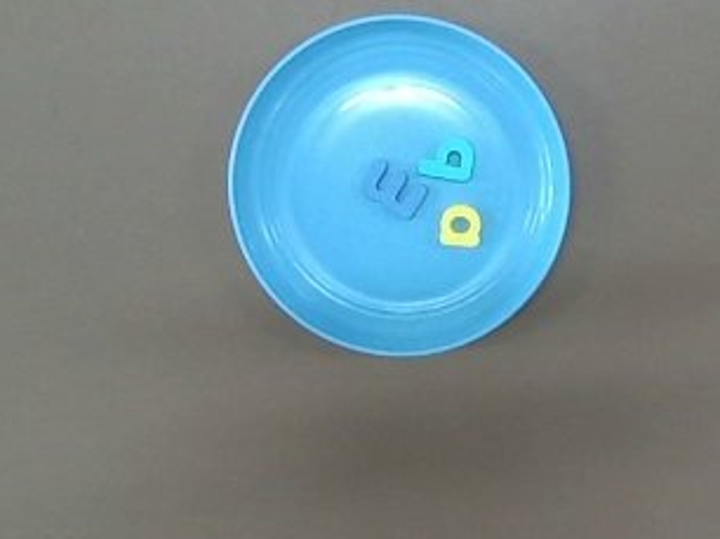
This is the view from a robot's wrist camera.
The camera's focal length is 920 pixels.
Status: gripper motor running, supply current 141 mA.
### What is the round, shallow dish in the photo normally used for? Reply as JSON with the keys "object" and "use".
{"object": "plate", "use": "serving or holding food"}

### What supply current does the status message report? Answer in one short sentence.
The reported supply current is 141 mA.

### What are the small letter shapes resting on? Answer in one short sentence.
The letter shapes are resting on a blue plate.

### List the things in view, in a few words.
Blue plate, three letter shapes, plain grey-brown surface

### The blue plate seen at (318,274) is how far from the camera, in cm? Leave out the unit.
55.4

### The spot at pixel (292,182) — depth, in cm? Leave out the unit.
54.6

